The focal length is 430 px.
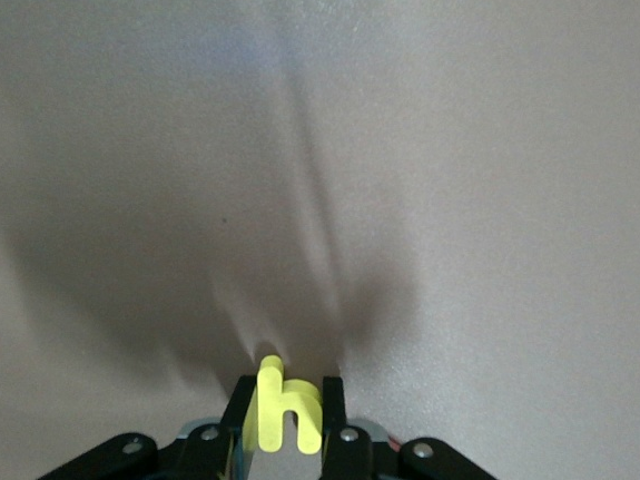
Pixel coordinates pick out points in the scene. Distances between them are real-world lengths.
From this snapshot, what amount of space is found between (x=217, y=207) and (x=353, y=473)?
0.293ft

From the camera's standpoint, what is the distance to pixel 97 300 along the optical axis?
147 millimetres

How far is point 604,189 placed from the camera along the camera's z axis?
0.145 meters

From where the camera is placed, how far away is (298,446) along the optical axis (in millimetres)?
149

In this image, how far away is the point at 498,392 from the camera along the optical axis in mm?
157

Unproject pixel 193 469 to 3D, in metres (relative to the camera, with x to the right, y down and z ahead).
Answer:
(-0.029, 0.052, 0.095)

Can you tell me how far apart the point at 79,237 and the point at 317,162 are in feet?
0.274

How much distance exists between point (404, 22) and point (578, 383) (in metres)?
0.141

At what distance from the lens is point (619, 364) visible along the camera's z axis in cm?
15.7

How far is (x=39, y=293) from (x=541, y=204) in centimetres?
17.4

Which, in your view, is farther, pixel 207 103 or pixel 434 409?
pixel 434 409

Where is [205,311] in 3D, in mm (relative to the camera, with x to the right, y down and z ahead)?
(-40, 25, 149)

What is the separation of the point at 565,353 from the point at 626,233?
0.047m

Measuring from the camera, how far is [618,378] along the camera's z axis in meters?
0.158

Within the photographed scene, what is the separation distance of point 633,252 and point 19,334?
0.710 ft

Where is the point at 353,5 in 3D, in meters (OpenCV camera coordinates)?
(0.010, -0.072, 0.133)

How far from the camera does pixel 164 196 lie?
0.142m

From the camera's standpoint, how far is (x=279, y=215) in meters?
0.144

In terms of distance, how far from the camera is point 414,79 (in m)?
0.138

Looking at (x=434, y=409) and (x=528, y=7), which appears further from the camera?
(x=434, y=409)
